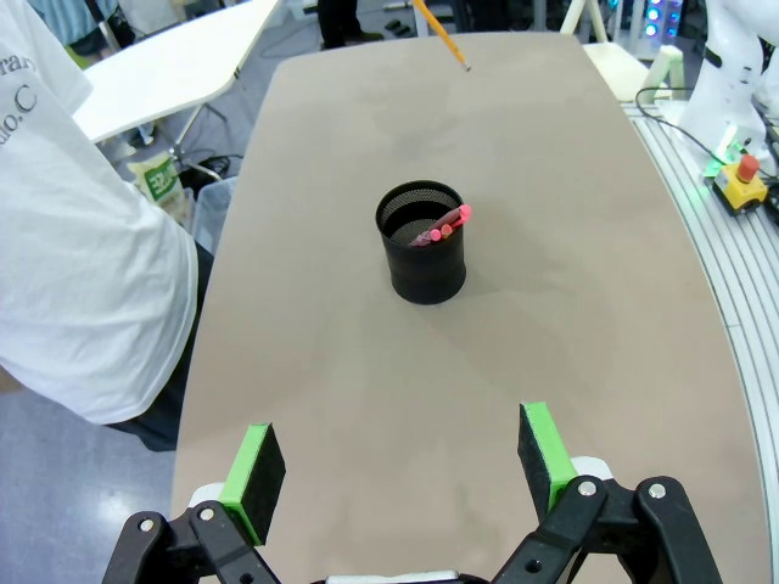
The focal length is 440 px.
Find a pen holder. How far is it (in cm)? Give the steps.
Position in the image: (429, 274)
Edge pixels: (417, 181), (424, 303)
Size in the image = √((424 − 417)² + (303 − 181)²) = 122 px
Physical size ≈ 12.3 cm
Distance from the camera = focal length × physical size / size in the image = 440 × 12.3 / 122 = 44.4 cm
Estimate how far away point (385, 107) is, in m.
0.651
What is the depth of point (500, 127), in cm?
58.9
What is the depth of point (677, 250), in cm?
44.4
